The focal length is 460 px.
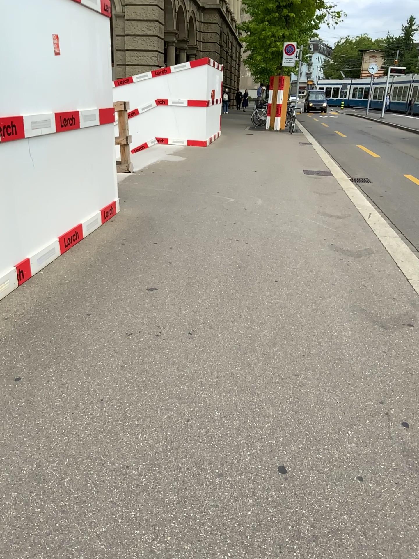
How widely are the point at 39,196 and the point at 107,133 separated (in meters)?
1.65

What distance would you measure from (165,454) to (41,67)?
9.45 ft

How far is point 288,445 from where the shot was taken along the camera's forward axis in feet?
6.39

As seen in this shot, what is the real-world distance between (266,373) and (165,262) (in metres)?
1.69

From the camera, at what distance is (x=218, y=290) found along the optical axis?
3.38 meters

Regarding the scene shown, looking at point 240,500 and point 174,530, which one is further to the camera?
point 240,500

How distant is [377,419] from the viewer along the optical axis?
7.04 ft

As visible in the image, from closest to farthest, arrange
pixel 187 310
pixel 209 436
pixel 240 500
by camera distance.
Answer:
pixel 240 500 < pixel 209 436 < pixel 187 310

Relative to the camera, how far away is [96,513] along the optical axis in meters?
1.59

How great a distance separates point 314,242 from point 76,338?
2.73 metres

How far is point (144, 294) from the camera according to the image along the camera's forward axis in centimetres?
323

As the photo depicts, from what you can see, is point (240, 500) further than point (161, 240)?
No

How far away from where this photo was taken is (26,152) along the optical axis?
3.26 m

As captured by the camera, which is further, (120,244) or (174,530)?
(120,244)

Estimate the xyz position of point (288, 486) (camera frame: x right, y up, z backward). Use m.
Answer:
(0.29, -0.78, -1.74)

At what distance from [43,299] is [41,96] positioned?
150 cm

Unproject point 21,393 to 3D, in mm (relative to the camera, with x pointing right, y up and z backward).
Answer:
(-879, -537, -2166)

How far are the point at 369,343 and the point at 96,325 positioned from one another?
1647 millimetres

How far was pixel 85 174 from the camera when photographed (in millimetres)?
4348

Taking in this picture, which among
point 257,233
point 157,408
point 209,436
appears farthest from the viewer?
point 257,233

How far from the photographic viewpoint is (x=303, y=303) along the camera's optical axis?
10.7 ft

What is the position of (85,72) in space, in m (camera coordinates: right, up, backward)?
(-1.13, 1.86, -4.20)

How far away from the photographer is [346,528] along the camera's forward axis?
159 cm
